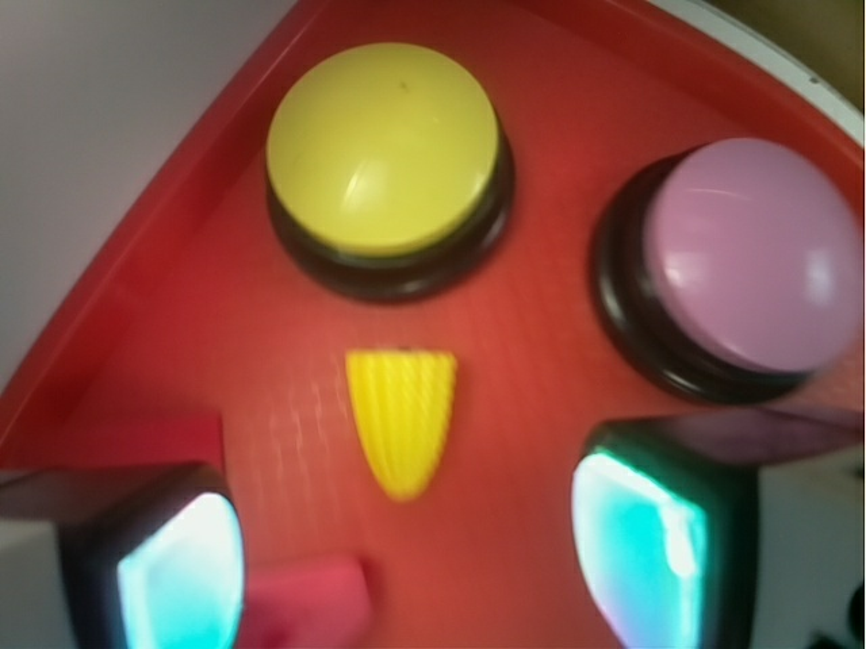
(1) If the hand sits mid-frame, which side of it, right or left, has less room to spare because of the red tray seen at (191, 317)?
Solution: left
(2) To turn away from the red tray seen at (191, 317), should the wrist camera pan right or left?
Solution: right
